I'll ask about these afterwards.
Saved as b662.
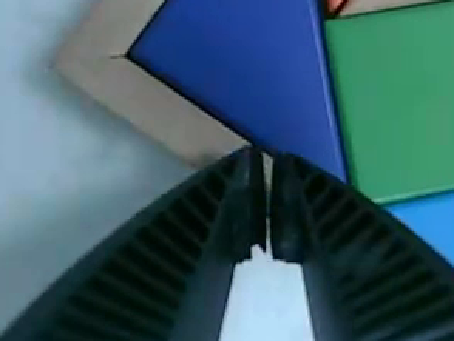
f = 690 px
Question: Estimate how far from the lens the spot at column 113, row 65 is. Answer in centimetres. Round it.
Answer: 13 cm, roughly.

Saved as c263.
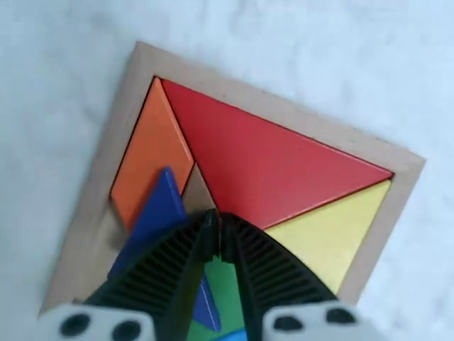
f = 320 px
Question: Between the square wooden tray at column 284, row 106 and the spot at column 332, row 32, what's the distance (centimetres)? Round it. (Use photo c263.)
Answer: roughly 3 cm

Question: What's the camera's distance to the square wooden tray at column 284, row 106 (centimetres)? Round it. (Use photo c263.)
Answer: Maybe 12 cm.

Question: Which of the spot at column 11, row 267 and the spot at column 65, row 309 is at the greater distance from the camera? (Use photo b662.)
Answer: the spot at column 11, row 267

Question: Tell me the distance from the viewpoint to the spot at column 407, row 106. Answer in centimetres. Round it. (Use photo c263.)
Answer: The spot at column 407, row 106 sits about 13 cm away.

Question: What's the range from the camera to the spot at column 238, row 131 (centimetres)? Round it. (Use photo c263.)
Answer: Roughly 12 cm.

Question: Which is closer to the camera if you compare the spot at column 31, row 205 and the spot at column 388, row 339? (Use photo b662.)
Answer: The spot at column 388, row 339 is nearer.

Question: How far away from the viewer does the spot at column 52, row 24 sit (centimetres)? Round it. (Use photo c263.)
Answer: 12 cm from the camera.

